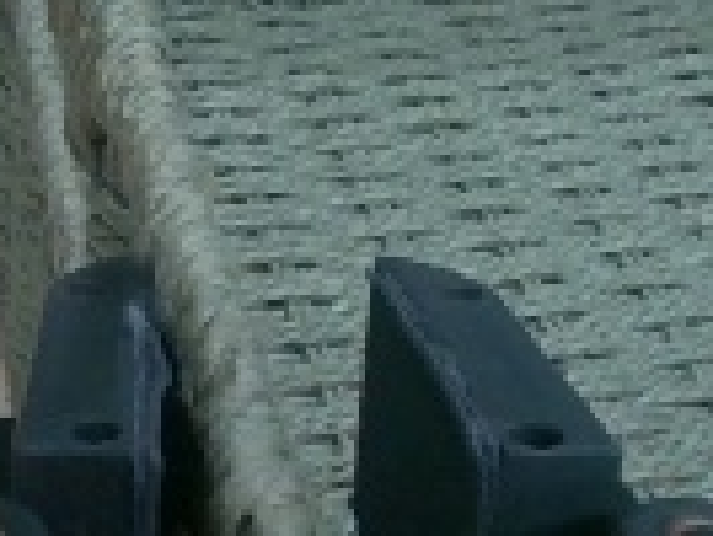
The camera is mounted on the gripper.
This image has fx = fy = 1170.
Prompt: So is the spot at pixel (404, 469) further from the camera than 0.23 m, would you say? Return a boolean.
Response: false

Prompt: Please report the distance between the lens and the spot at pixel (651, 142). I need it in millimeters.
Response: 294 mm or so.

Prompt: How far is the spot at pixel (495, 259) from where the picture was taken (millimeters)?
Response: About 256 mm.

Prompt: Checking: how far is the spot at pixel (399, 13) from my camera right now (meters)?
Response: 0.305 m, roughly.

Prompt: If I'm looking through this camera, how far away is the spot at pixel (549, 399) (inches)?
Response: Around 3.4 in.

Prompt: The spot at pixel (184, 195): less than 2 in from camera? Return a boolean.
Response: false

